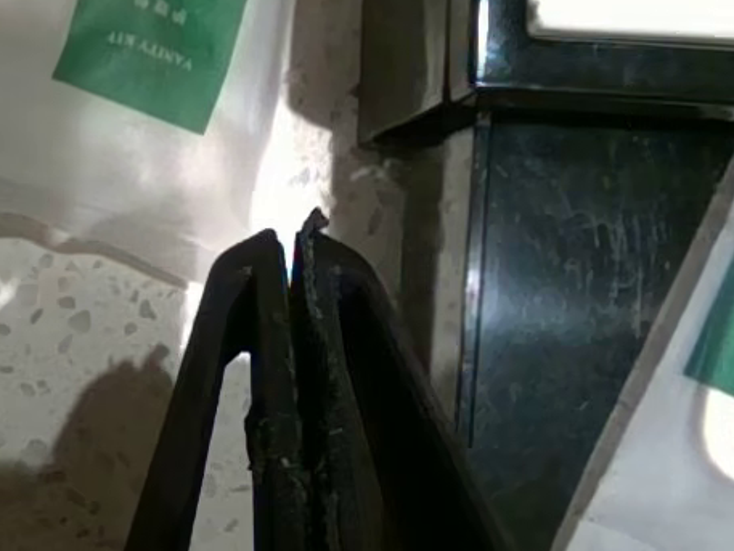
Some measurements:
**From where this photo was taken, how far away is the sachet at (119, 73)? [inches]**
6.8 inches

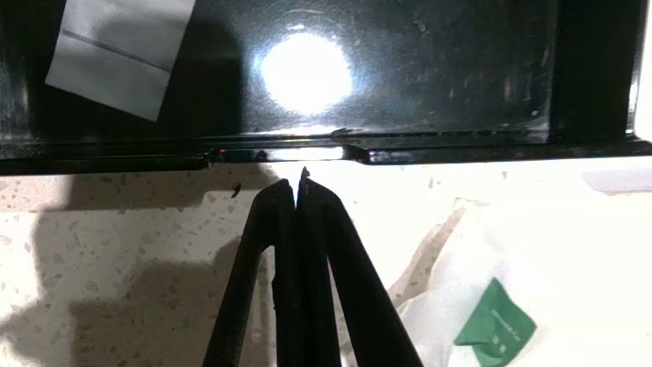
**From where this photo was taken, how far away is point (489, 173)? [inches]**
8.8 inches

